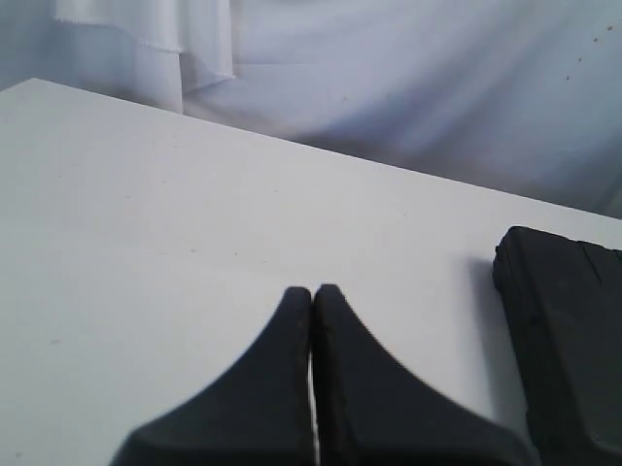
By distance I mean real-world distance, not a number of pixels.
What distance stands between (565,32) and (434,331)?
0.584 meters

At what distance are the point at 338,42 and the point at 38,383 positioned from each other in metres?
0.670

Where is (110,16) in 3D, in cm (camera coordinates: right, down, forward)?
(-32.8, -32.2, 79.6)

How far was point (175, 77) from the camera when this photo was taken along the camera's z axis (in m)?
0.842

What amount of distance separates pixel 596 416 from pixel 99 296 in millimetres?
385

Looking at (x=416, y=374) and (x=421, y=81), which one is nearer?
(x=416, y=374)

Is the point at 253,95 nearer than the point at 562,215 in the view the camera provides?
No

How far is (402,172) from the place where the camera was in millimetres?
700

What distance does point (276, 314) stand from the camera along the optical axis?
3.90 inches

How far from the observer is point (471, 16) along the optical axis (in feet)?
2.511

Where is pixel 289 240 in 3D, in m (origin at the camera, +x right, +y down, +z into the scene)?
(-0.022, 0.031, 0.517)

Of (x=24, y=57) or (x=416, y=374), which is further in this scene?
(x=24, y=57)

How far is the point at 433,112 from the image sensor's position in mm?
846

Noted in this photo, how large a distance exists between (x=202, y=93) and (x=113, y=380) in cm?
65.6

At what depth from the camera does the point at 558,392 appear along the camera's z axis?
1.132 feet

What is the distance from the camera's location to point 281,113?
2.896 ft

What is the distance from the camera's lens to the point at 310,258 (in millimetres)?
498

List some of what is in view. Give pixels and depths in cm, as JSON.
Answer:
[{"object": "case", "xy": [570, 329], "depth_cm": 38.7}]
